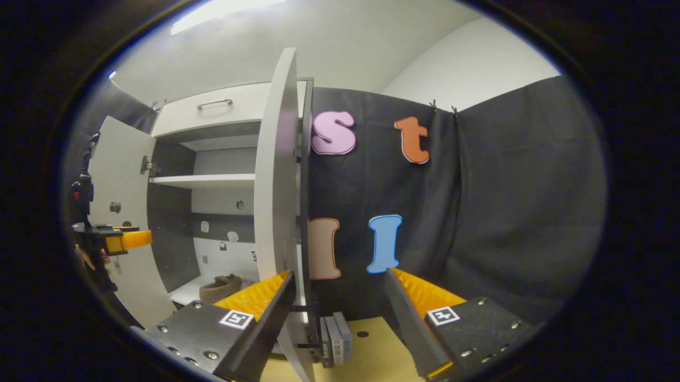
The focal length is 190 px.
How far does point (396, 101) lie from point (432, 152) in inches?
14.16

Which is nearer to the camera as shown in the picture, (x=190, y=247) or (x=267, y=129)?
(x=267, y=129)

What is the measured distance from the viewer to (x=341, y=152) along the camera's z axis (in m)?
0.733

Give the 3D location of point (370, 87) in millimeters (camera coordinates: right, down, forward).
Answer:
(417, -1632, 2129)

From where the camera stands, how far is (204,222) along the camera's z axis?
58.8 centimetres

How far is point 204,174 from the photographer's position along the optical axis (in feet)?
1.989

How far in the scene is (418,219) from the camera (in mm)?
753

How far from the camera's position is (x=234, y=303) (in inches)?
3.04

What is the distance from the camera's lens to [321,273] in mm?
685

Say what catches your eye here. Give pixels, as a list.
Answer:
- wooden floor (374, 360)
- shoe (221, 286)

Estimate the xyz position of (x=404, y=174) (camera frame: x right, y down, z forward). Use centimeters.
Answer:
(28.2, -8.5, 75.9)

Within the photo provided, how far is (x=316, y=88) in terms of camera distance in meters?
0.746

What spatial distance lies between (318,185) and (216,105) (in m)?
0.499

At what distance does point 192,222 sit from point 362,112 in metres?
0.941

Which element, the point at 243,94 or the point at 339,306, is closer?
the point at 243,94

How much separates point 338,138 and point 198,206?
67.4cm

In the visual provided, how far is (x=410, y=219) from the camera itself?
75.0 centimetres

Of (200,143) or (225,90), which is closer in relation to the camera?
(225,90)
